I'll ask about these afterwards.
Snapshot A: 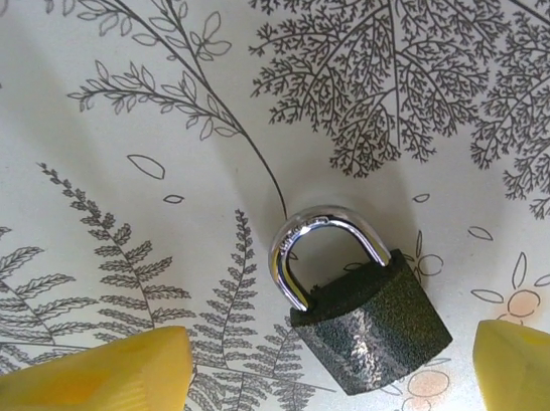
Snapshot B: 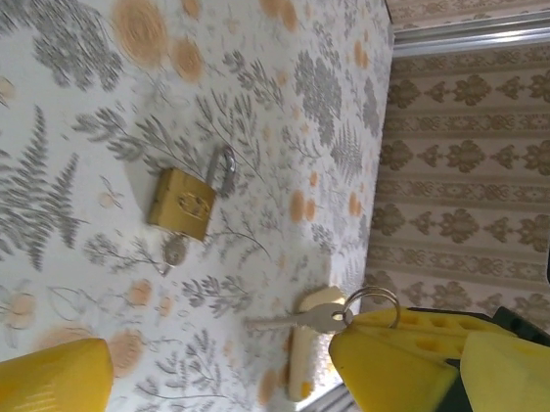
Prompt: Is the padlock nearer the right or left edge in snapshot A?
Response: right

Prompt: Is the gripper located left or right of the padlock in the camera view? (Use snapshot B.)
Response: right

